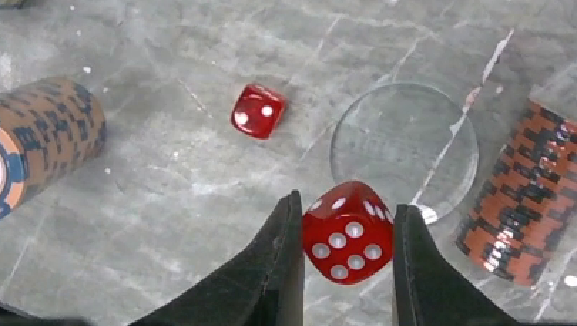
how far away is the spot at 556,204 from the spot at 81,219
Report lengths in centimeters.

My estimate is 20.4 centimeters.

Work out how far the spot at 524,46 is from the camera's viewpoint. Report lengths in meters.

Maybe 0.248 meters.

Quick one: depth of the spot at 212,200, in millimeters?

It's about 282 millimeters away.

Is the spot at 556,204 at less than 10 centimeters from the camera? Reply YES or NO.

NO

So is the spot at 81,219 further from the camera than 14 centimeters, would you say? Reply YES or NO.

YES

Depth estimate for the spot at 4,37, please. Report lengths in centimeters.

Approximately 27.4 centimeters.

